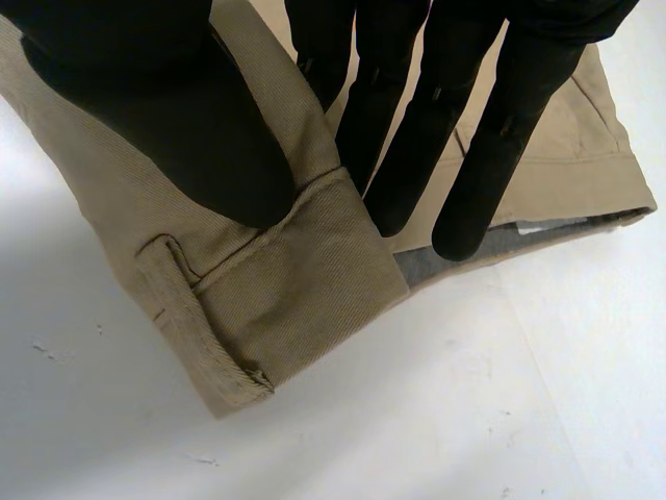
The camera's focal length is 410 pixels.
Input: distance camera the point at 17,445
[centimetres]
Output: 11.8 centimeters
Input: what depth is the point at 393,51 at
[centimetres]
Output: 12.2 centimeters
Input: Do you think the point at 488,421 or the point at 321,398 is closer to the camera?
Output: The point at 321,398
Input: which one is more distant the point at 640,145 or the point at 476,479
Output: The point at 640,145
Input: In the actual world, the point at 241,467 is how far from the point at 640,145? [centimetres]
Output: 40.3 centimeters
Input: Checking: how far is the point at 17,445 from the point at 393,51? [centimetres]
Output: 16.0 centimeters
